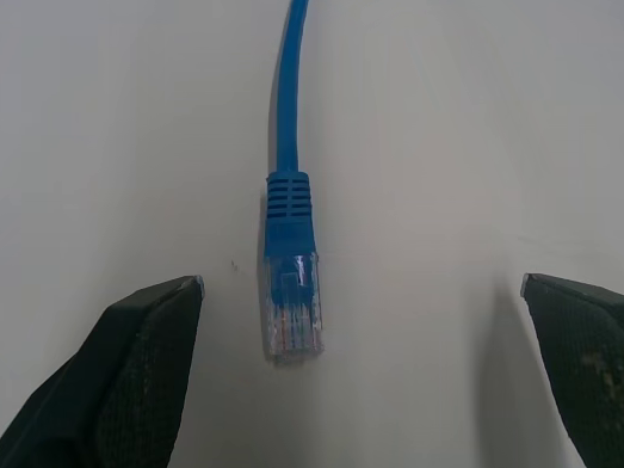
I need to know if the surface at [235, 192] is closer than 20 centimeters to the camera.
yes

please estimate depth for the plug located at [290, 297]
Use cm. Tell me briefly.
It's roughly 9.9 centimeters from the lens.

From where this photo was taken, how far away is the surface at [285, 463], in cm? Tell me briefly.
About 9.0 centimeters.

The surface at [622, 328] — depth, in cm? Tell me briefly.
Around 6.7 centimeters.

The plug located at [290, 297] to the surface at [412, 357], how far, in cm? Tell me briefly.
Close to 2.9 centimeters.

